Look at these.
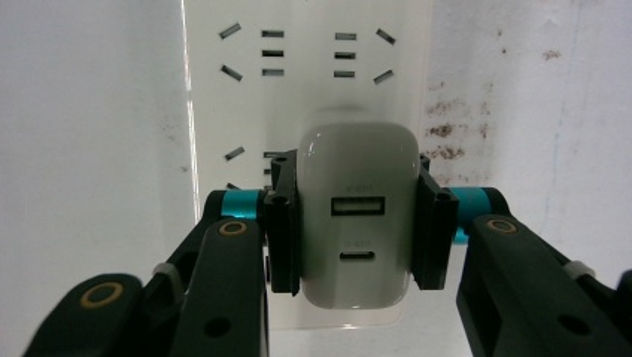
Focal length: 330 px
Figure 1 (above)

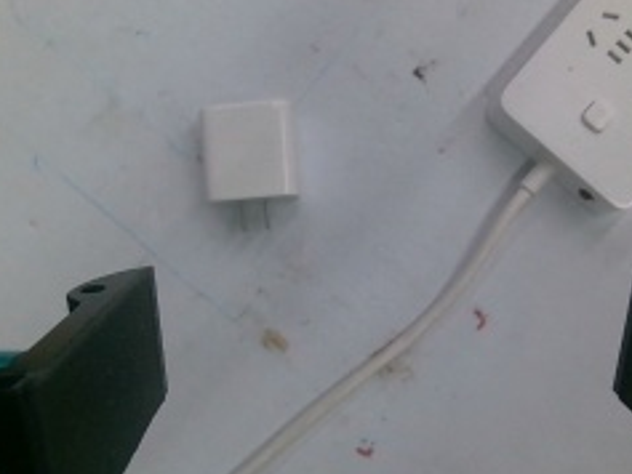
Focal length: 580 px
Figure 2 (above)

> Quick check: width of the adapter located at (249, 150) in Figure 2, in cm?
Around 4.6 cm across.
